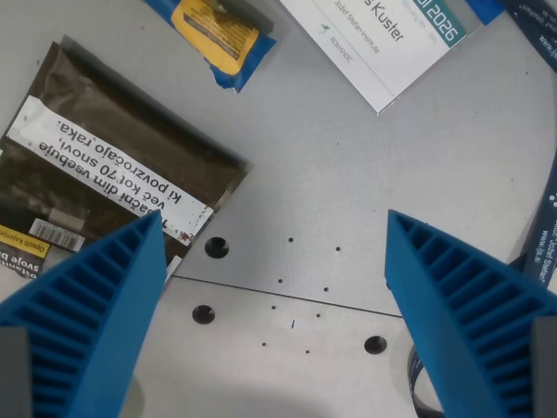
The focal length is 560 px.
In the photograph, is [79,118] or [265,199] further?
[265,199]

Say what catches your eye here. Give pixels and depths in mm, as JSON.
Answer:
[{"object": "dark tobacco pouch", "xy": [108, 155], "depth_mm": 381}, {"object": "blue bag", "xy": [210, 30], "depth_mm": 322}, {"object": "white name badge", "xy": [377, 34], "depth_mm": 353}, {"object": "table", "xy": [349, 173], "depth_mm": 393}]

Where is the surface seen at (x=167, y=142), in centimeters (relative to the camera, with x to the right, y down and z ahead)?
(-7.4, -4.5, 37.6)

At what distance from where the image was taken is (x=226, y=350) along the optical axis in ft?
1.491

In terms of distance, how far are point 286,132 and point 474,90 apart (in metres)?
0.125

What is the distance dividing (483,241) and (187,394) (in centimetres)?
26.9

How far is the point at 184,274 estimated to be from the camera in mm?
425

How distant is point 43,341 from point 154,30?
0.949 feet

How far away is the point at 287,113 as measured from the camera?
37.5 centimetres

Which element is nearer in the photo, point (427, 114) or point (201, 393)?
point (427, 114)

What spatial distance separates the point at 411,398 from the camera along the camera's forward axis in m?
0.455

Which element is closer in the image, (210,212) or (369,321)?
(210,212)

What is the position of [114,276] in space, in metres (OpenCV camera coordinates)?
(-0.036, 0.015, 0.125)

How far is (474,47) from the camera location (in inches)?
14.07

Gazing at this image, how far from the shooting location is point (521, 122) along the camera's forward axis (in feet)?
1.238

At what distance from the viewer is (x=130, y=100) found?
0.367m

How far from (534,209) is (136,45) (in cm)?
29.4

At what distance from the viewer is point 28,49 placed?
0.358 m
